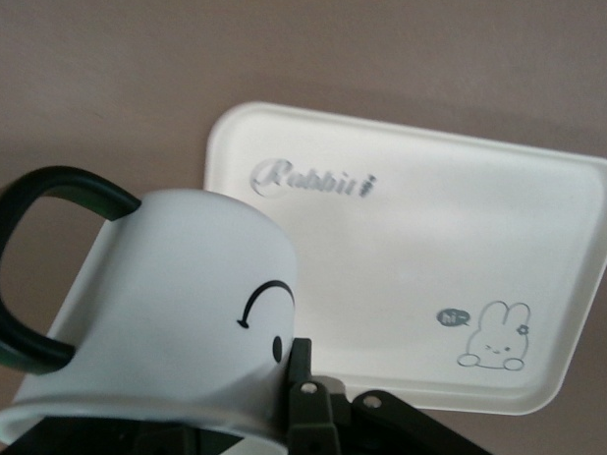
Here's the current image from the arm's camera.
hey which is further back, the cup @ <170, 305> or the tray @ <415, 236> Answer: the tray
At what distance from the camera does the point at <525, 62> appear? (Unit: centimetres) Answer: 25.7 cm
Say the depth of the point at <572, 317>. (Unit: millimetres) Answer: 309 mm
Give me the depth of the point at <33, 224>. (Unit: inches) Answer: 10.7 in
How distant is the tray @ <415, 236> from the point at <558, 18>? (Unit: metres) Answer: 0.174 m
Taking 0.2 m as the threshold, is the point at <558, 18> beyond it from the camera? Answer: yes
